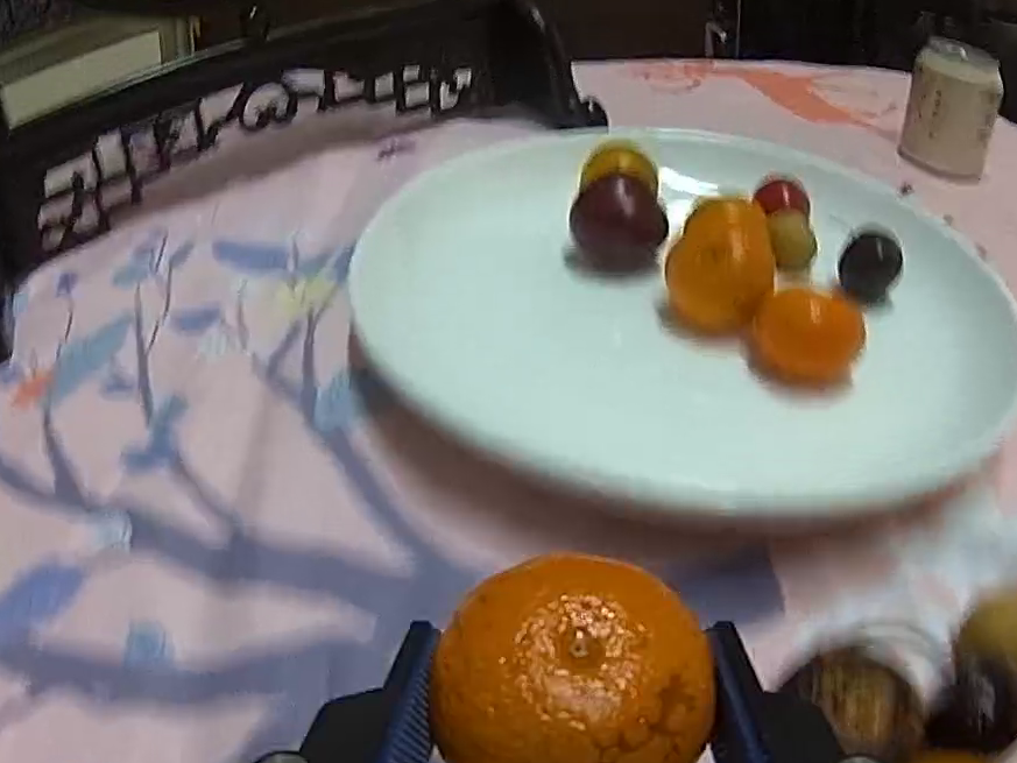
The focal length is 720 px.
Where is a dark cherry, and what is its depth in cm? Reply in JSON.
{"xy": [616, 223], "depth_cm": 27.0}
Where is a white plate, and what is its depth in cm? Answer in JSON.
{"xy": [558, 369], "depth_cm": 24.6}
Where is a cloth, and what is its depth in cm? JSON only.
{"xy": [105, 564], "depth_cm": 19.1}
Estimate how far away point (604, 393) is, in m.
0.24
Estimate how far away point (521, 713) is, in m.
0.09
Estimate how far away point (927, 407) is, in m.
0.23
